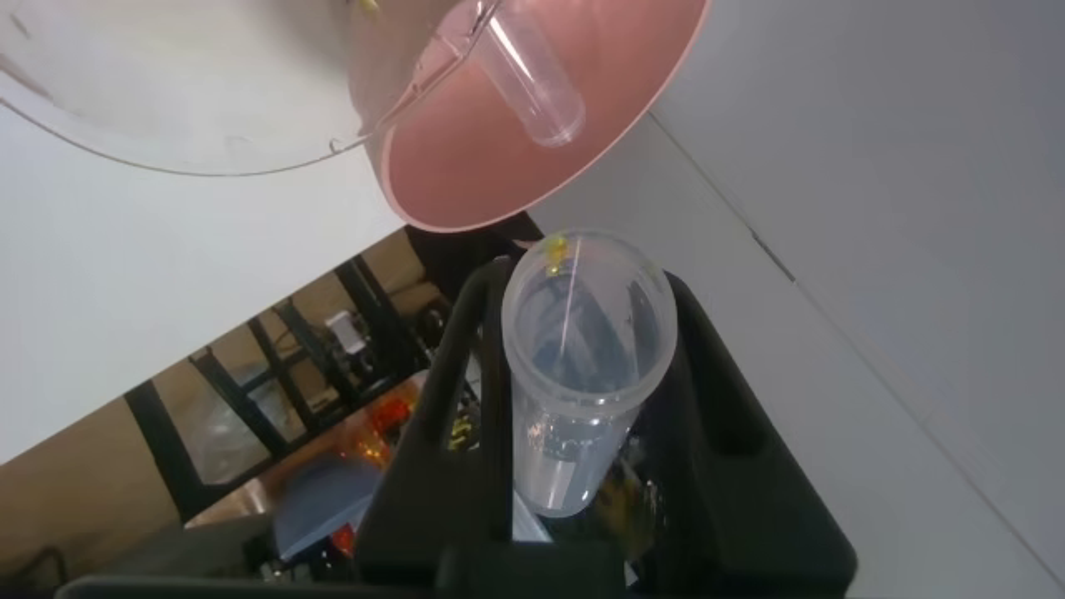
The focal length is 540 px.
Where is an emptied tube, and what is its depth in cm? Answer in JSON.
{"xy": [516, 57], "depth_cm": 25.3}
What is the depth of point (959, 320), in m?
0.279
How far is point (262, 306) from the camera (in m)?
0.344
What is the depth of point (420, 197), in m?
0.226
